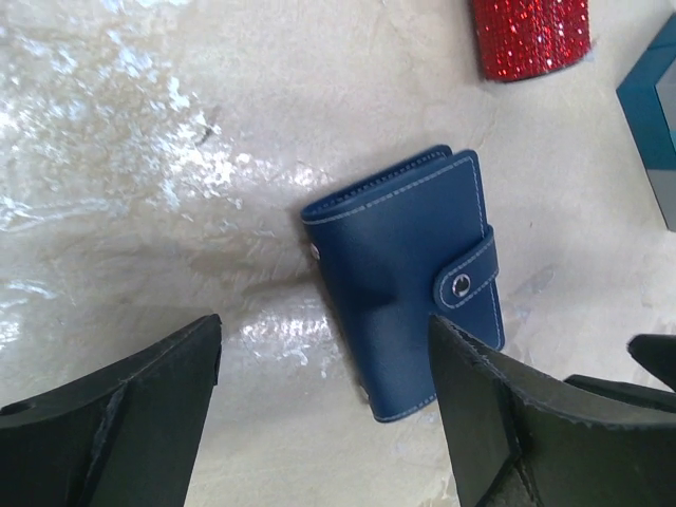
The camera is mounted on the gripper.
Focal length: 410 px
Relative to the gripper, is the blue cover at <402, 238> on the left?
nope
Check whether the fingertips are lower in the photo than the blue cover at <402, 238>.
yep
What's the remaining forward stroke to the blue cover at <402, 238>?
about 3.0 cm
